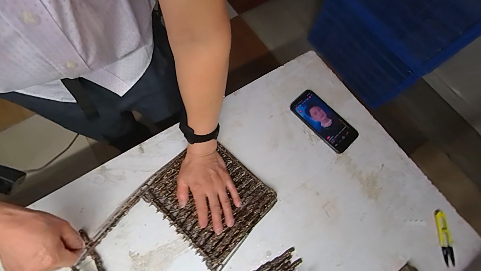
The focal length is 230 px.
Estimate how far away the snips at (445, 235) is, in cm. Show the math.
Edges: (437, 209), (449, 267)
True size across the view ~ 12.6 cm
Size in pixels = sqrt((449 - 437)**2 + (267 - 209)**2) = 59 px
Distance from the camera = focal length * true size / size in pixels = 230 * 12.6 / 59 = 49.1 cm
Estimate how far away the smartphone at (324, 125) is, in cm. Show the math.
Edges: (297, 97), (350, 145)
True size across the view ~ 17.7 cm
Size in pixels = sqrt((350 - 297)**2 + (145 - 97)**2) = 72 px
Distance from the camera = focal length * true size / size in pixels = 230 * 17.7 / 72 = 56.5 cm
